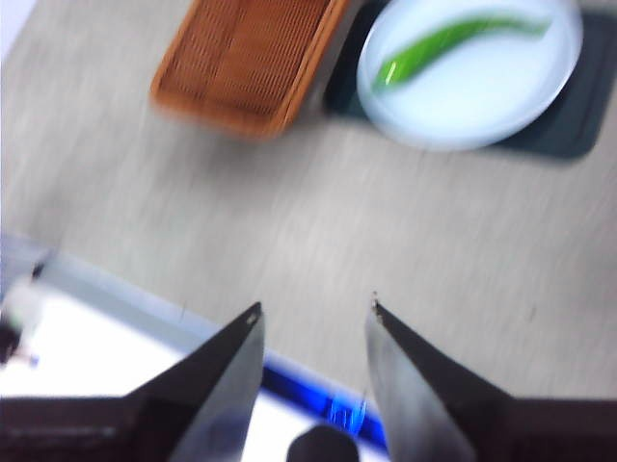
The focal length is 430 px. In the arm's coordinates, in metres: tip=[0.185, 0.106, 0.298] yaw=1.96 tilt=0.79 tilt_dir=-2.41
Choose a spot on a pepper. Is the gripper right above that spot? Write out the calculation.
Pepper: at (453, 39)
Going straight down, the gripper lands at: (420, 377)
Gap right in the image ~ 0.059 m
Gap up in the image ~ 0.312 m
Image right, in the arm's axes = (cos(yaw), sin(yaw)) = (cos(1.96), sin(1.96)) = (-0.379, 0.925)
Image up, in the arm's axes = (-sin(yaw), cos(yaw)) = (-0.925, -0.379)
Move = gap right * image right + gap up * image up = 0.059 * (-0.379, 0.925) + 0.312 * (-0.925, -0.379) = (-0.311, -0.064) m
Target = tip + move = (0.185, 0.106) + (-0.311, -0.064) = (-0.126, 0.042) m
Length of the move = sqrt((-0.311)**2 + (-0.064)**2) = 0.318 m
Lined up (within 0.02 m)? 0.318 >= 0.02, so no
